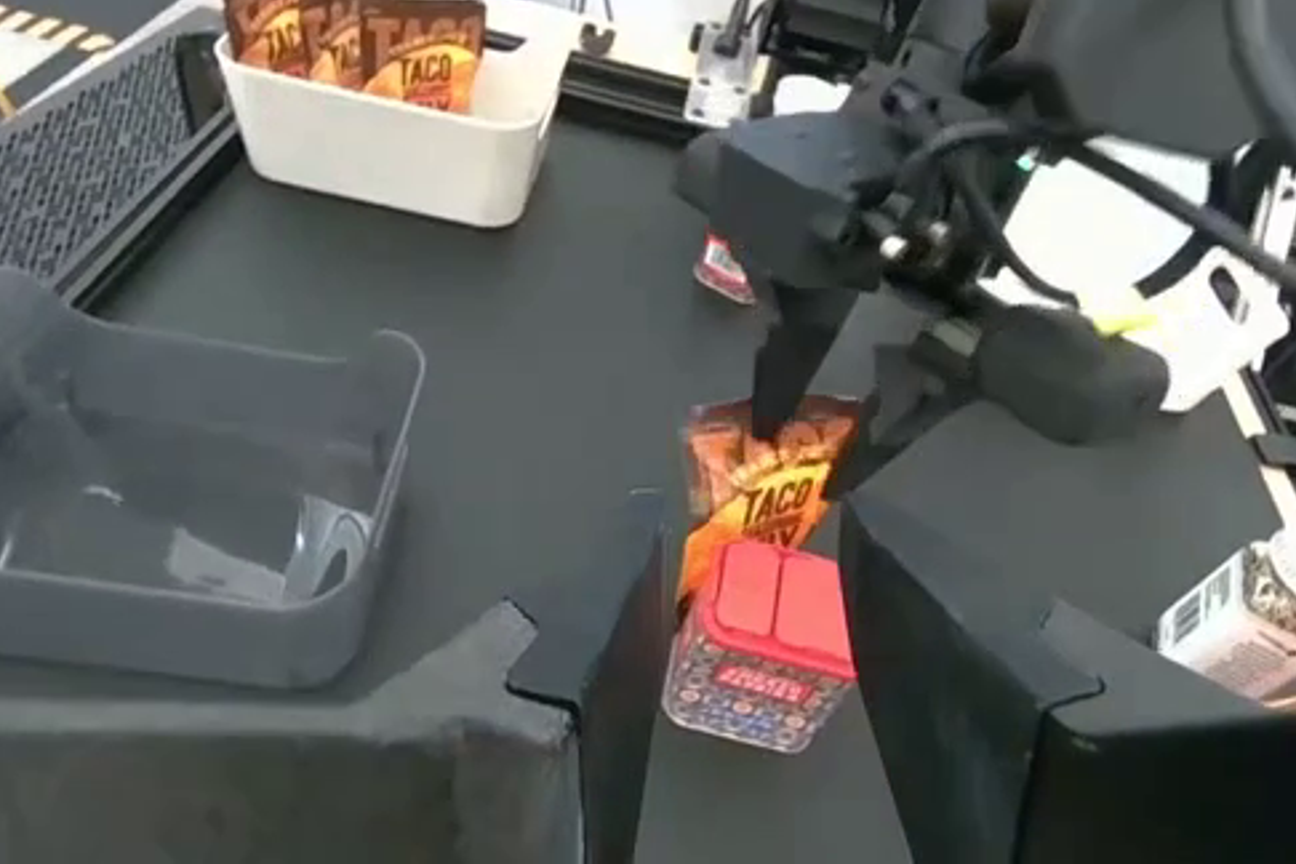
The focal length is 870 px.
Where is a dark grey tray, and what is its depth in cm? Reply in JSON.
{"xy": [113, 508], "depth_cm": 38.5}
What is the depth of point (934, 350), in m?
0.272
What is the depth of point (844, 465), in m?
0.325
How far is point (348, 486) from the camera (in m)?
0.414
